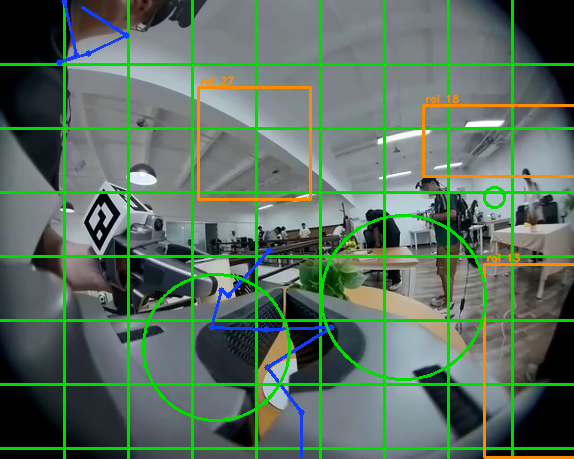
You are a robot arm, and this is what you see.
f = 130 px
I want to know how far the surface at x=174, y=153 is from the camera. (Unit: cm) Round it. about 298 centimetres
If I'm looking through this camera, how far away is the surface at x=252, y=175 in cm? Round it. about 457 centimetres
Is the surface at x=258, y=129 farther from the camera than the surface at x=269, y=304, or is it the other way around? the surface at x=258, y=129
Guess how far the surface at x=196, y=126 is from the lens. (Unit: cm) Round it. about 232 centimetres
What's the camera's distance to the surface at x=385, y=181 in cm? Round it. about 472 centimetres
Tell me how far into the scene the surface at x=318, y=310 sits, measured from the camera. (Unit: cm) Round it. about 7 centimetres
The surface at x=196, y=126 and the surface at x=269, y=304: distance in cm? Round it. about 375 centimetres
